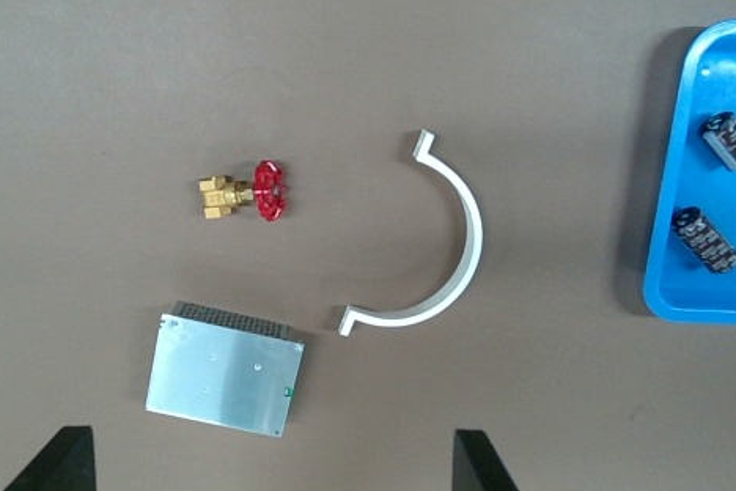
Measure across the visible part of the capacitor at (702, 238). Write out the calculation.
Actual size ~ 7.0 cm
Opposite edges: (677, 210), (730, 269)
Size in pixels = sqrt((730 - 677)**2 + (269 - 210)**2) = 79 px
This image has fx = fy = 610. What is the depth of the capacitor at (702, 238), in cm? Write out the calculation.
Depth = focal length * actual size / size in pixels = 610 * 7.0 / 79 = 54.1 cm
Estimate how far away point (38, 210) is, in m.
0.556
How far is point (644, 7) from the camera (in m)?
0.519
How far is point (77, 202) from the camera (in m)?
0.554
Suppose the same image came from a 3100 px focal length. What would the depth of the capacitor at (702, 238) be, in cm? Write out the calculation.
Depth = focal length * actual size / size in pixels = 3100 * 7.0 / 79 = 274.7 cm
